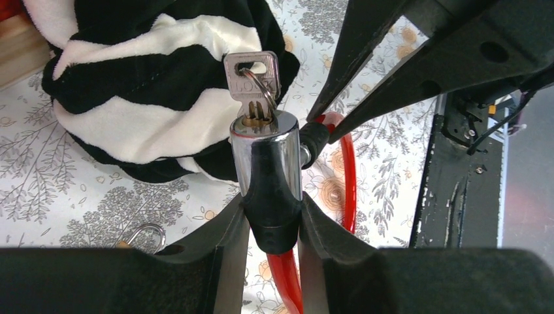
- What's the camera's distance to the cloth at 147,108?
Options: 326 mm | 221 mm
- 221 mm
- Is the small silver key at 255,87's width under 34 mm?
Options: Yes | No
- Yes
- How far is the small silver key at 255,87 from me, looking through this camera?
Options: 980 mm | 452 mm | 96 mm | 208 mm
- 96 mm
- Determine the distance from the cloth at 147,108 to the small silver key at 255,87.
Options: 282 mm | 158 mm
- 158 mm
